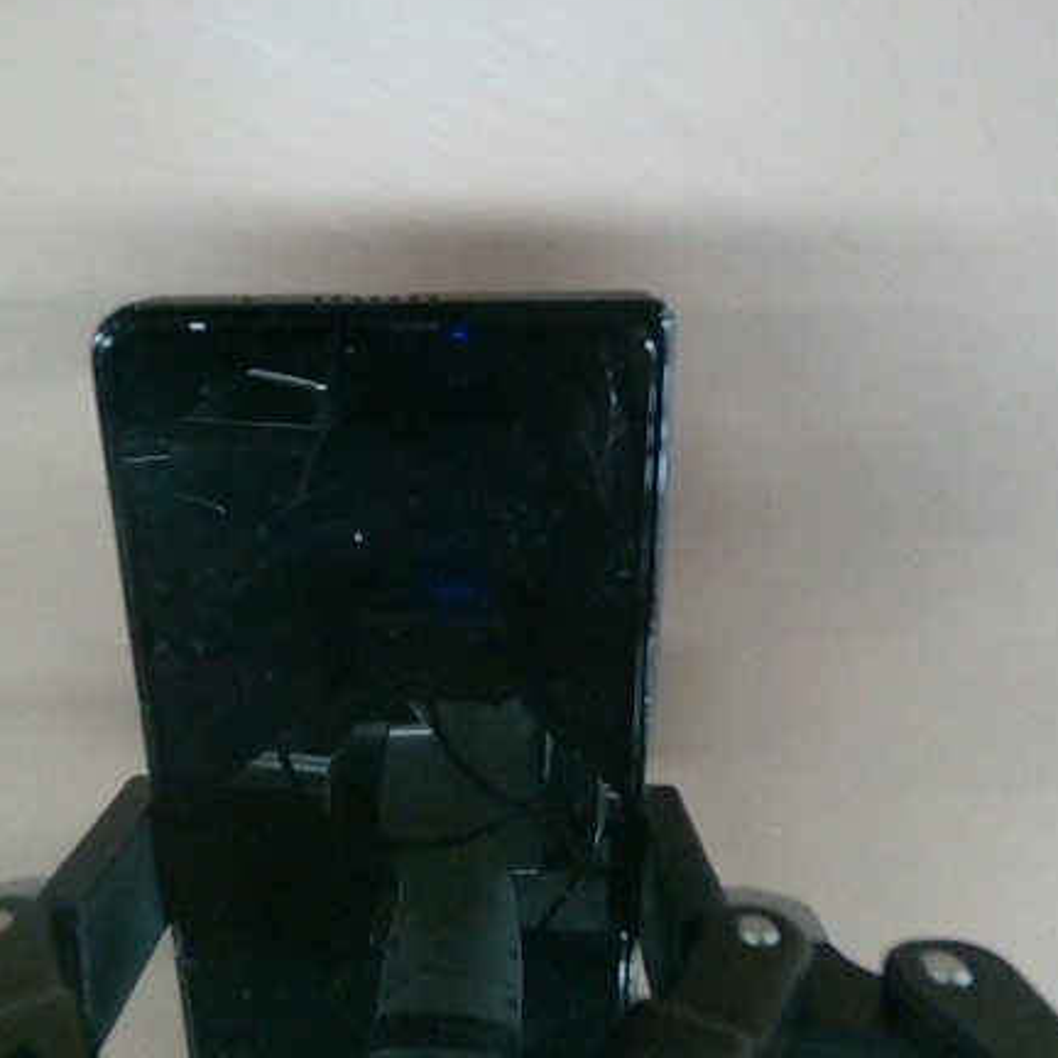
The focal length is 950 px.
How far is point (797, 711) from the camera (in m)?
0.200
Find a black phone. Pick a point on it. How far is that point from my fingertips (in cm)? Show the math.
Where the fingertips would meet: pixel (411, 819), depth: about 16.4 cm
Black phone: pixel (388, 505), depth: about 11.7 cm
Forward = object depth - fingertip depth = 11.7 - 16.4 = -4.7 cm
Right of the fingertips: about 0.0 cm
Down from the fingertips: about -5.6 cm
Straight-line distance = sqrt(forward^2 + right^2 + down^2) = sqrt((-4.7)^2 + 0.0^2 + (-5.6)^2) = 7.3 cm
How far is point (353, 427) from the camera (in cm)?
11.4
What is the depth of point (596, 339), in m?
0.111
